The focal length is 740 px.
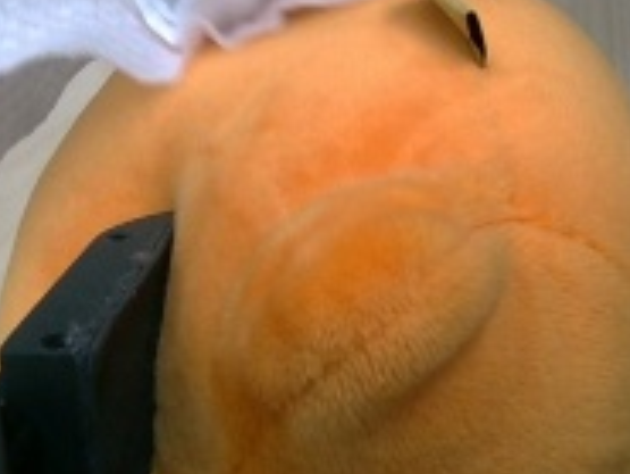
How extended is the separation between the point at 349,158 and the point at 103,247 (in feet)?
0.100

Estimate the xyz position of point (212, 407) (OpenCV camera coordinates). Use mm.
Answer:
(-11, 18, 77)

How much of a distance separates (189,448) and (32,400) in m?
0.019

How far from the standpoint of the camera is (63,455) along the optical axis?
6.8 centimetres

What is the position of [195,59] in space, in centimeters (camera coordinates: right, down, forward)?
(-1.6, -2.4, 10.1)

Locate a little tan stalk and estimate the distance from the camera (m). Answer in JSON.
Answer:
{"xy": [444, 1], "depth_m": 0.086}

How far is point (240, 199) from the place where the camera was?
80 mm

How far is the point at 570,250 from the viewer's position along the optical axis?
0.075 m

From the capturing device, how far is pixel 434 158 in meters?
0.077

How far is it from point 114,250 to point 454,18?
48 millimetres

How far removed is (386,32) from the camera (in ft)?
0.278

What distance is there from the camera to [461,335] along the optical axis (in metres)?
0.070

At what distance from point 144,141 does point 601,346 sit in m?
0.059

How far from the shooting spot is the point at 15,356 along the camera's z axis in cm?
6.6

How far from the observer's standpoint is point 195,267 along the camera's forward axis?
0.271 ft
